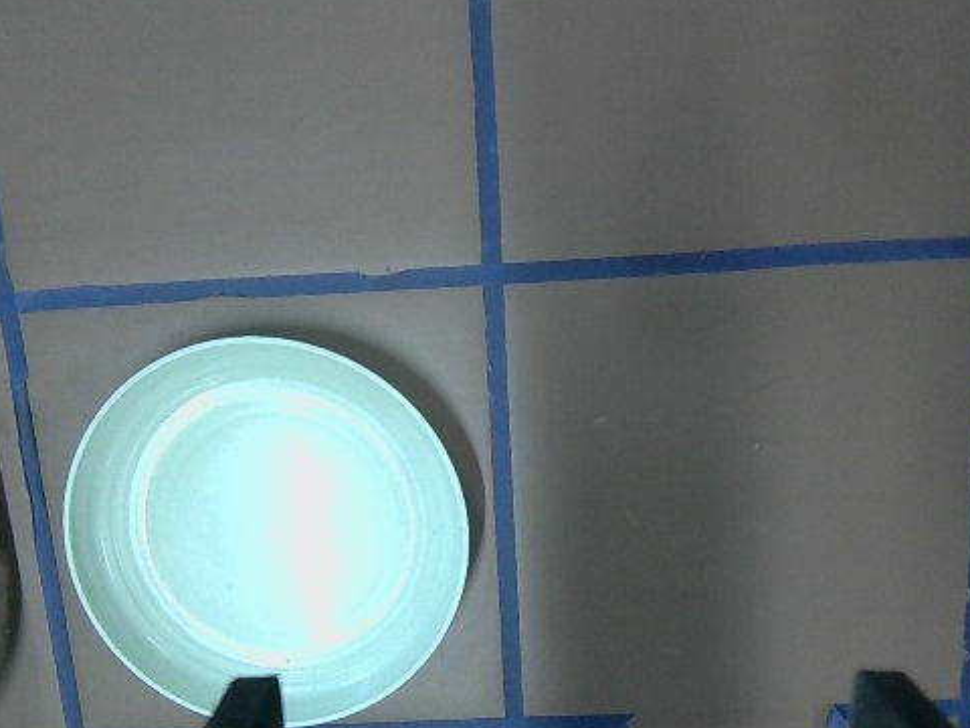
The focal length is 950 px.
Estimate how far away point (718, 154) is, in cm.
43.4
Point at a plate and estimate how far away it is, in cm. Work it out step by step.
Position in the image: (267, 514)
Endpoints: (65, 501), (467, 557)
Size in pixels = sqrt((467 - 65)**2 + (557 - 501)**2) = 406 px
True size ~ 19.7 cm
Depth = focal length * true size / size in pixels = 950 * 19.7 / 406 = 46.1 cm
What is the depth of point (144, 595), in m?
0.481
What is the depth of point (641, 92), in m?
0.428
